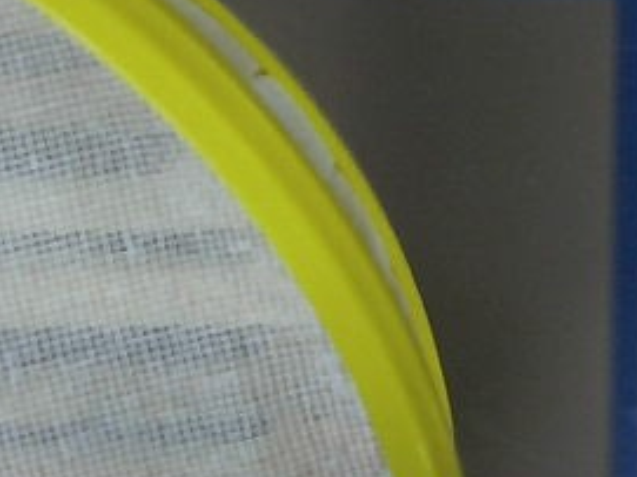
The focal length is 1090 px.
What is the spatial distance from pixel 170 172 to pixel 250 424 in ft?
0.134

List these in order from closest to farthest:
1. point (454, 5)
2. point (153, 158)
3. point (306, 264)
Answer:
point (306, 264) → point (153, 158) → point (454, 5)

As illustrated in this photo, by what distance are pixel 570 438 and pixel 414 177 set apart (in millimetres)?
87

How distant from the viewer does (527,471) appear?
0.312m

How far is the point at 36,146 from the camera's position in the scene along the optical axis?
0.555 ft

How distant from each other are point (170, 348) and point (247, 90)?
6.5cm

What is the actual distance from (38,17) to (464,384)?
0.608ft

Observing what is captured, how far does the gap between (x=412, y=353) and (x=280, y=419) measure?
0.051 metres

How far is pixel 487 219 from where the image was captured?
30.4cm

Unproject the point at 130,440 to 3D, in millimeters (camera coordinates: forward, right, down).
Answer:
(177, -30, 32)

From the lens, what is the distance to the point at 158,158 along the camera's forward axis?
166 mm

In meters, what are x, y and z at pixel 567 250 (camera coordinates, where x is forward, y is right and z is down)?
(0.305, 0.070, 0.003)

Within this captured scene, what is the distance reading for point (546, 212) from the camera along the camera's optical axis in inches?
11.94

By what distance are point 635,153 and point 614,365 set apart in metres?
0.060

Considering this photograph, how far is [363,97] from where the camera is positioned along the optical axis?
0.984ft

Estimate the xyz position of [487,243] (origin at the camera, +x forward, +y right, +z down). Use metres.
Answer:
(0.305, 0.048, 0.001)

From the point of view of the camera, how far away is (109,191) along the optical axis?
0.169 m

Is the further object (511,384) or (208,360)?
(511,384)

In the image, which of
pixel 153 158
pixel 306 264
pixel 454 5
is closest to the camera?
pixel 306 264

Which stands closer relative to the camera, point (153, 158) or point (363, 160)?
point (153, 158)

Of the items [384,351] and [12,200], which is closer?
[384,351]

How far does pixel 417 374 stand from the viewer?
12.4cm

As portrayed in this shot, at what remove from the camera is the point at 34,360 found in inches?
6.97
